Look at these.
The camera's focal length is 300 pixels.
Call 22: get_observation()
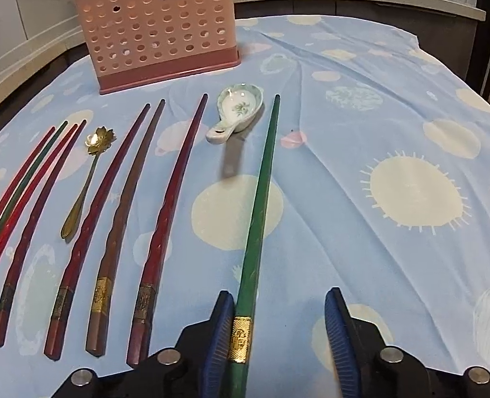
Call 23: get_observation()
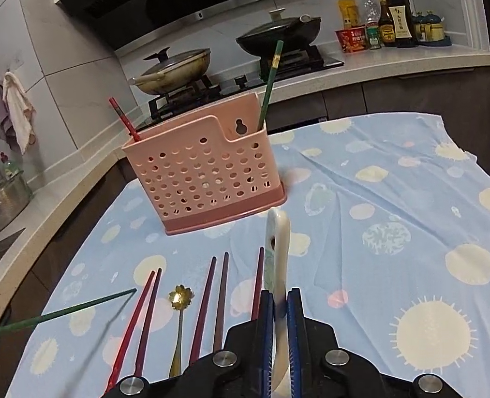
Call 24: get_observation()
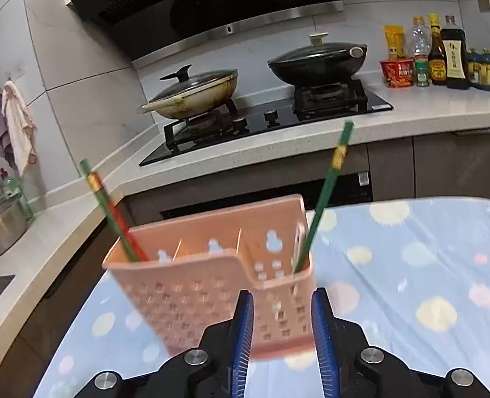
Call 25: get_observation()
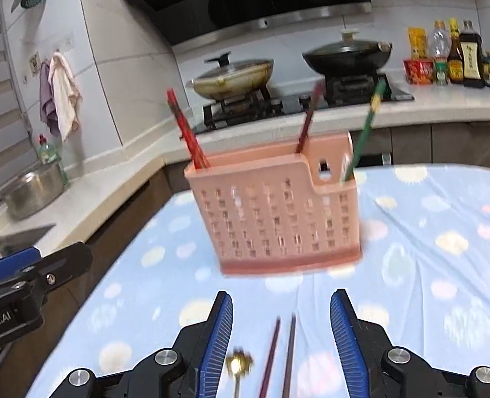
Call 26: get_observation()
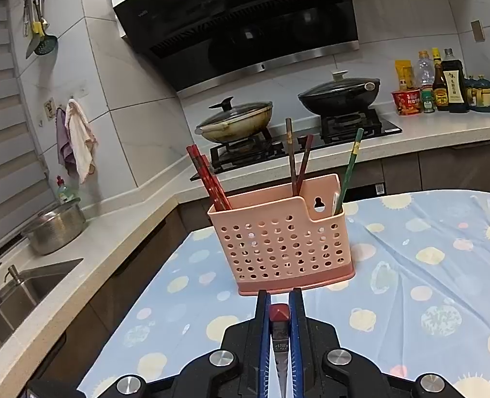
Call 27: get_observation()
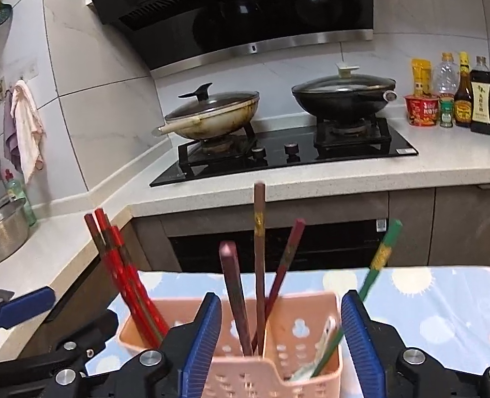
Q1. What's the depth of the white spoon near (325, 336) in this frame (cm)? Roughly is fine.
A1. Roughly 24cm.

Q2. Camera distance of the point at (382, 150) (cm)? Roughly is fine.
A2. It's roughly 72cm from the lens.

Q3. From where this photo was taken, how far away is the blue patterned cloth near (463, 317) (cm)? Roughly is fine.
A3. 30cm or so.

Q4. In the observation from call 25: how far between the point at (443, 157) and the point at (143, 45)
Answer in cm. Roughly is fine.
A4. They're about 117cm apart.

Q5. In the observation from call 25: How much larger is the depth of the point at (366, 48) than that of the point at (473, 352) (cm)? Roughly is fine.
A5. Something like 60cm.

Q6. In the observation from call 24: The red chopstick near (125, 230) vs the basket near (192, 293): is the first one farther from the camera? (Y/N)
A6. Y

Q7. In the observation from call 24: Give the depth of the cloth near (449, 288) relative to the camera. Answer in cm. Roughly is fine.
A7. About 27cm from the camera.

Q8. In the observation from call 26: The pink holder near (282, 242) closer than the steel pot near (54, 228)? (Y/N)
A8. Y

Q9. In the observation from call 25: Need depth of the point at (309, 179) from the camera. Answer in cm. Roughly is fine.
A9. It's 30cm away.

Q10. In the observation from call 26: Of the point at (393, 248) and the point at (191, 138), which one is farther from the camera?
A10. My answer is the point at (191, 138).

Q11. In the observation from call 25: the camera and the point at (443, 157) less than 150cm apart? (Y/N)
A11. Y

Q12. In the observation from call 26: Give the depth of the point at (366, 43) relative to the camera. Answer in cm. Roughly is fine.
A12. Its depth is about 118cm.

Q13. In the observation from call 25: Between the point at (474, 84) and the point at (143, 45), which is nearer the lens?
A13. The point at (474, 84).

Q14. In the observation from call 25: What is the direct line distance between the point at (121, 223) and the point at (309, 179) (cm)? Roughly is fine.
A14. ~56cm

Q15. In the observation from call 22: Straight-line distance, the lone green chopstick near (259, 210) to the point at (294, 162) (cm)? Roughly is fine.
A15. Best guess: 5cm.

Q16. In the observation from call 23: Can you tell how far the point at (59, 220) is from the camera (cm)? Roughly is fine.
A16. About 63cm.

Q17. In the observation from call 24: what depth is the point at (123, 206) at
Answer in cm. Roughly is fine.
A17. About 83cm.

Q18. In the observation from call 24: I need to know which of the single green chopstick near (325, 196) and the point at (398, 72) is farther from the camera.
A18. Looks like the point at (398, 72).

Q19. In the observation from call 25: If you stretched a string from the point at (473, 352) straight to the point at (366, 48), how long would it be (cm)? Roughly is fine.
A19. Around 86cm, point to point.

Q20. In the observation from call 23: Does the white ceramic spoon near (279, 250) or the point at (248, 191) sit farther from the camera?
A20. The point at (248, 191) is the more distant one.

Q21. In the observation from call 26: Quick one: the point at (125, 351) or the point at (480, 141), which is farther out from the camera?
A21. The point at (480, 141) is the more distant one.

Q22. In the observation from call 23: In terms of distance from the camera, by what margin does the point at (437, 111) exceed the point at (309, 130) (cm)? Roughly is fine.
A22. Roughly 21cm.

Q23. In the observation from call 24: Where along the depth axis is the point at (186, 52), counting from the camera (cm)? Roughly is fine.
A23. Maybe 116cm.

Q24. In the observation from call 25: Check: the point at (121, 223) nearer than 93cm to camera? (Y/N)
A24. Y

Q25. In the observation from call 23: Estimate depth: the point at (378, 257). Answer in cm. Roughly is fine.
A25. That's 26cm.

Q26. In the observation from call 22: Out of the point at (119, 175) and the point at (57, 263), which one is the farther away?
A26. That's the point at (119, 175).

